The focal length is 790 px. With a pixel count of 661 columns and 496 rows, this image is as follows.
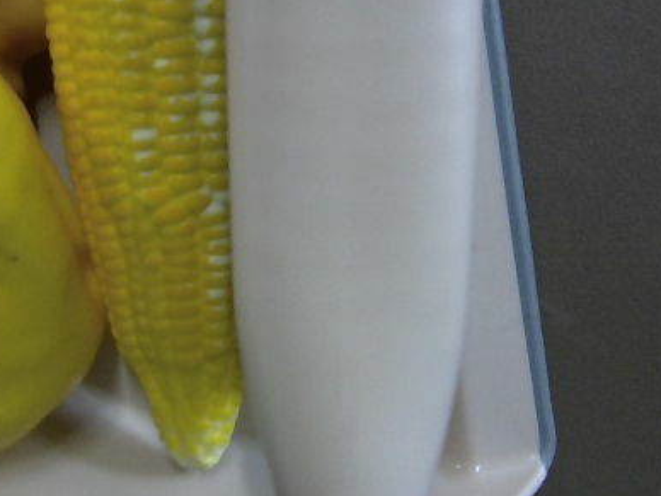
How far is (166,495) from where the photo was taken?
7.57 inches

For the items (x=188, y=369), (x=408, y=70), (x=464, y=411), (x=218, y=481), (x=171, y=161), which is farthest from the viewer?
(x=464, y=411)

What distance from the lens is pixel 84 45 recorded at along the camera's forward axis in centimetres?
14.0

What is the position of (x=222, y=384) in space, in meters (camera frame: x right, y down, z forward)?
(-0.023, 0.029, 0.167)

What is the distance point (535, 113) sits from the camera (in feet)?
0.653

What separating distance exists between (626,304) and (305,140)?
0.124 m

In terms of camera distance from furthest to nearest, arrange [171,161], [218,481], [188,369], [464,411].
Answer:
[464,411] → [218,481] → [188,369] → [171,161]

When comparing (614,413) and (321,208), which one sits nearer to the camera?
(321,208)

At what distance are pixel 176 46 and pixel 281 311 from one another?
51 millimetres

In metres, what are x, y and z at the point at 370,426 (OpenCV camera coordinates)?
(0.006, 0.026, 0.115)

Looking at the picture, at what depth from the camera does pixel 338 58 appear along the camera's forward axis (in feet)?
0.348

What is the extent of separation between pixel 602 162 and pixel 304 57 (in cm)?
11.5

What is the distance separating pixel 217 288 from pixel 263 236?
0.132 feet

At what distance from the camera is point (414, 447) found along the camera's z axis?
11.8 cm

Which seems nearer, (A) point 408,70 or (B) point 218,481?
(A) point 408,70

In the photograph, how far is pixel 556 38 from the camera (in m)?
0.195

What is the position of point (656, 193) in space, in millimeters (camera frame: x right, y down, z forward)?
(79, -13, 197)

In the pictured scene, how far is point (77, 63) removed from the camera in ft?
0.466

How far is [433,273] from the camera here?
11.4 centimetres

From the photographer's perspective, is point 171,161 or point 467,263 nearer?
point 467,263

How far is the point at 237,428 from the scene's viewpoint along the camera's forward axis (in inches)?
7.47

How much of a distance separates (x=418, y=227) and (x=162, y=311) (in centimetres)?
6.6
